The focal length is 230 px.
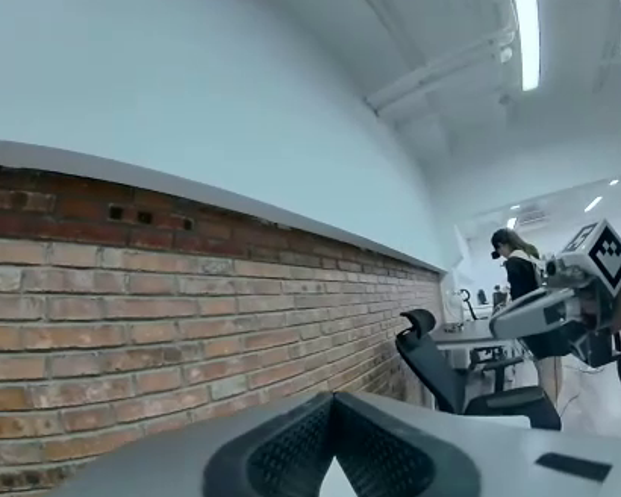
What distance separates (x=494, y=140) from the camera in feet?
7.857

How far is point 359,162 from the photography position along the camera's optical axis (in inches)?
51.57

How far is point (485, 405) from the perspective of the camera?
2.130ft

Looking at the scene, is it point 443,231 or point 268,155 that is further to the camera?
point 443,231

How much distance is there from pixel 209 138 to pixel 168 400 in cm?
68.6

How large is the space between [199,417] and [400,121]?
295.9cm

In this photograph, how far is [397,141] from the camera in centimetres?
224.1

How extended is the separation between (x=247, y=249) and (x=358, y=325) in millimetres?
684

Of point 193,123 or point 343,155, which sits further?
point 343,155

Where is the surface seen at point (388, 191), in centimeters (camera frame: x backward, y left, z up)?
(-155.1, -54.0, 41.0)

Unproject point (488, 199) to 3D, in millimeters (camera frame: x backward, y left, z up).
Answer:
(-2403, -2200, 693)

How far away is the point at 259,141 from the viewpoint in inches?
29.02

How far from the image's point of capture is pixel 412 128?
7.963 ft

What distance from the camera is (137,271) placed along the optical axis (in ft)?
1.632

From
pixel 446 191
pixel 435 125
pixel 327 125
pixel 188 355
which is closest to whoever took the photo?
pixel 188 355

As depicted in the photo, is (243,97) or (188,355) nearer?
(188,355)

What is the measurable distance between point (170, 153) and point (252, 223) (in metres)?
0.361

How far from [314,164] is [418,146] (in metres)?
2.452

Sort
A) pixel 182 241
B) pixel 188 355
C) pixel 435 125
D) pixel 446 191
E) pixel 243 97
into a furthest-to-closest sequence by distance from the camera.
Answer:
1. pixel 446 191
2. pixel 435 125
3. pixel 243 97
4. pixel 182 241
5. pixel 188 355

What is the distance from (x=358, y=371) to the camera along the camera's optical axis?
0.992m

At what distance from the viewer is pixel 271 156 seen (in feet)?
2.495

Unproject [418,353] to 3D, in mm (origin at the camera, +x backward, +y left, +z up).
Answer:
(-1023, -562, -539)

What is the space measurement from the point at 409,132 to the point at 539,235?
9.086 feet
